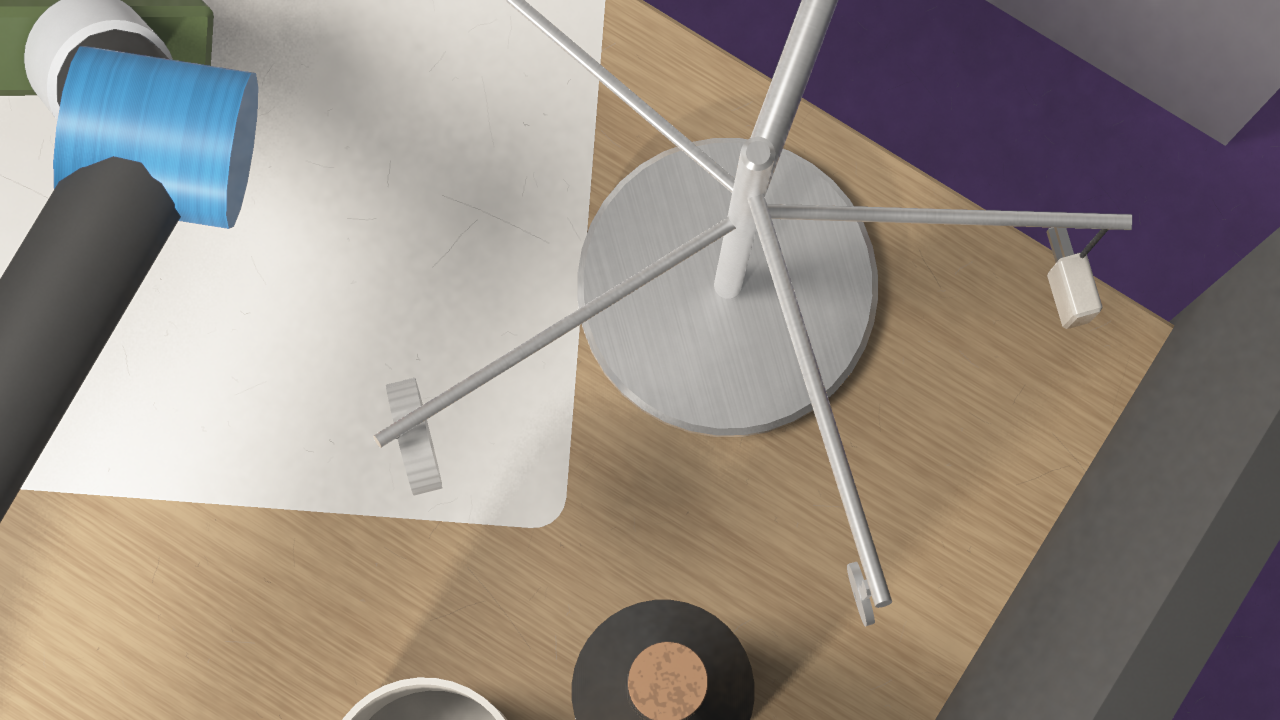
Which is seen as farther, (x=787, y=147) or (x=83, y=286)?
(x=787, y=147)

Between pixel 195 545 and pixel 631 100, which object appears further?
pixel 195 545

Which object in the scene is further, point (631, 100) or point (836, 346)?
point (836, 346)

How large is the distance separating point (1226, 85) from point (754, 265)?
2.662ft

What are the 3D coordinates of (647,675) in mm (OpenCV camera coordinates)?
(3, 120, 1281)

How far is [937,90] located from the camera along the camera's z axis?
245.0cm

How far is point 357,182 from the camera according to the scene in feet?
5.28

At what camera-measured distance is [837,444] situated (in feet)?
4.20

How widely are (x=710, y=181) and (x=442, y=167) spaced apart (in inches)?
5.07

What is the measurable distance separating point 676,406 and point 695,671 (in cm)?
31.7

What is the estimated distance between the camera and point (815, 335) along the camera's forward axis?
62.52 inches

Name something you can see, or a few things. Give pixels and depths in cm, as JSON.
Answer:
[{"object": "plug", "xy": [1072, 282], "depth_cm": 146.1}, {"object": "key", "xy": [861, 593], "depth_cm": 130.8}]

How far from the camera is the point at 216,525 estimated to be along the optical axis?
5.211ft

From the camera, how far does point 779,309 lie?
5.215 ft

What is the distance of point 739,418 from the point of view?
158.3 cm

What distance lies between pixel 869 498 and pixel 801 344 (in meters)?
0.31

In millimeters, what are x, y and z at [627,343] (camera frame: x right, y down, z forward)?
(-6, -8, 1587)

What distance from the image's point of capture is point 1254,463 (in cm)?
101.4
